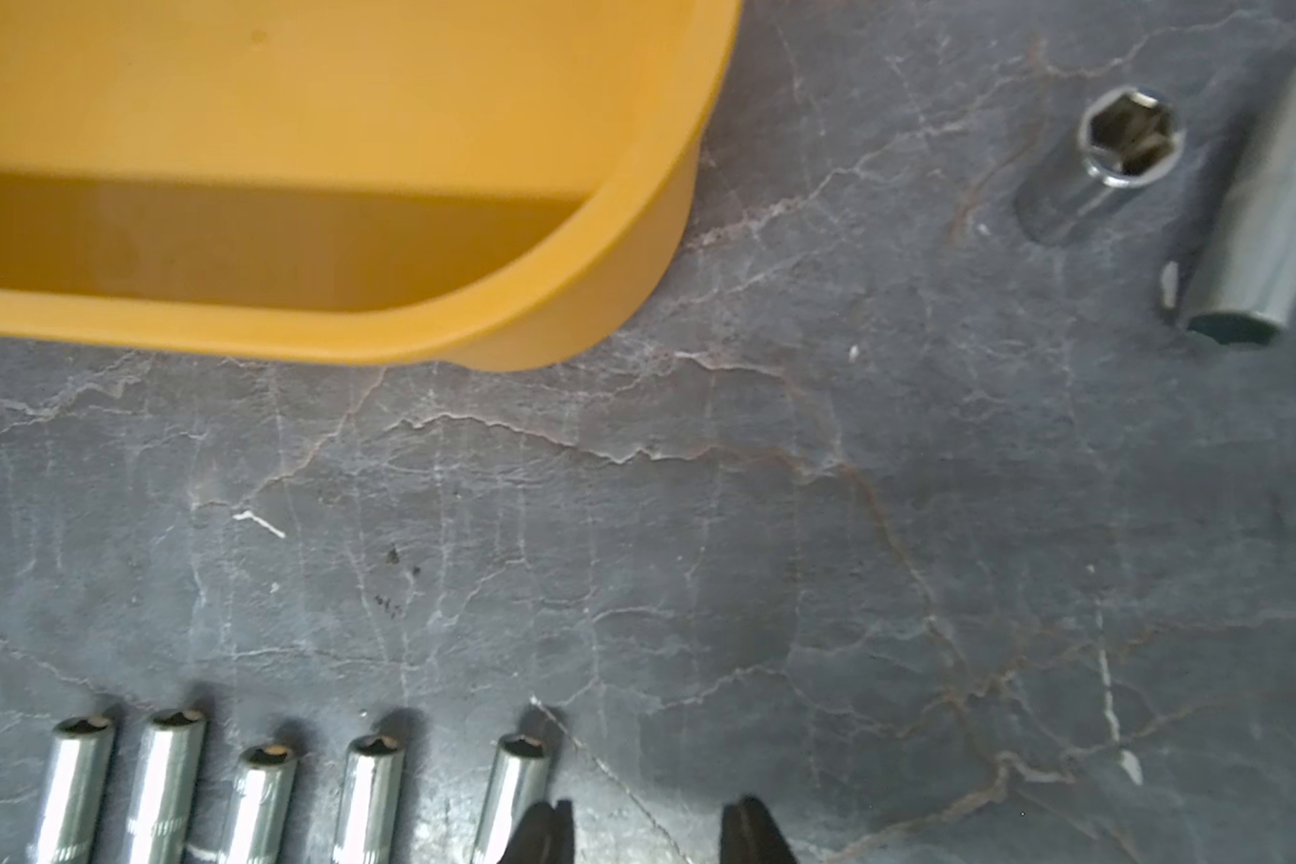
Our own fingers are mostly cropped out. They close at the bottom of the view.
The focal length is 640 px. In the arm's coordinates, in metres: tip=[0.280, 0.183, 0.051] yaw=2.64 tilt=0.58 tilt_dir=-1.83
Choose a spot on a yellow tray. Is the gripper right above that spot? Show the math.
Yellow tray: at (330, 130)
Going straight down, the gripper lands at: (679, 741)
Error right in the image ≈ -0.083 m
Error up in the image ≈ 0.131 m
Image right, in the arm's axes = (cos(yaw), sin(yaw)) = (cos(2.64), sin(2.64)) = (-0.877, 0.481)
Image up, in the arm's axes = (-sin(yaw), cos(yaw)) = (-0.481, -0.877)
Move = error right * image right + error up * image up = -0.083 * (-0.877, 0.481) + 0.131 * (-0.481, -0.877) = (0.010, -0.155) m
Target = tip + move = (0.280, 0.183) + (0.010, -0.155) = (0.290, 0.028) m
Length of the move = sqrt(0.010^2 + (-0.155)^2) = 0.155 m
Lined up (within 0.02 m)? 0.155 >= 0.02, so no
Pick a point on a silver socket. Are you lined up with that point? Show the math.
Silver socket: at (83, 737)
Going straight down, the gripper lands at: (679, 741)
Error right in the image ≈ -0.139 m
Error up in the image ≈ -0.004 m
Image right, in the arm's axes = (cos(yaw), sin(yaw)) = (cos(2.64), sin(2.64)) = (-0.877, 0.481)
Image up, in the arm's axes = (-sin(yaw), cos(yaw)) = (-0.481, -0.877)
Move = error right * image right + error up * image up = -0.139 * (-0.877, 0.481) + (-0.004) * (-0.481, -0.877) = (0.124, -0.063) m
Target = tip + move = (0.280, 0.183) + (0.124, -0.063) = (0.404, 0.120) m
Length of the move = sqrt(0.124^2 + (-0.063)^2) = 0.139 m
Lined up (within 0.02 m)? 0.139 >= 0.02, so no
